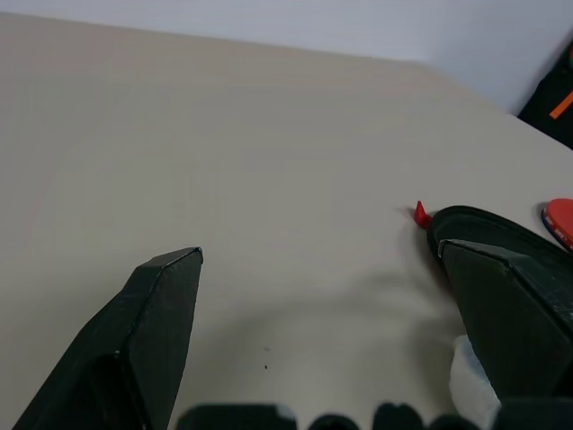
(1) For this image, determine the depth of pixel (474, 297).
(A) 4.7 centimetres (B) 8.6 centimetres
Solution: B
(2) For this image, determine the depth of pixel (191, 300).
(A) 4.7 centimetres (B) 6.6 centimetres (C) 9.3 centimetres (D) 3.4 centimetres
Solution: C
(3) For this image, determine the depth of pixel (336, 347).
(A) 41.3 centimetres (B) 86.0 centimetres (C) 19.8 centimetres
Solution: C
